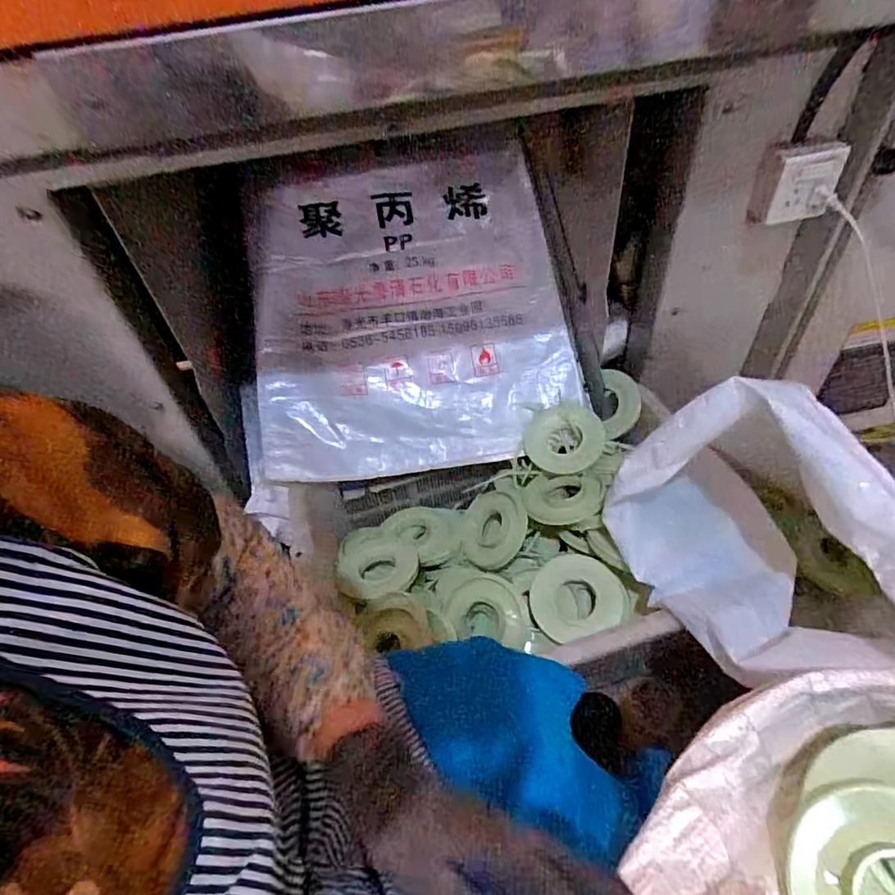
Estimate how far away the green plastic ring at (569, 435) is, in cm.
90.4
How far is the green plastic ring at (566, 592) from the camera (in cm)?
78.5
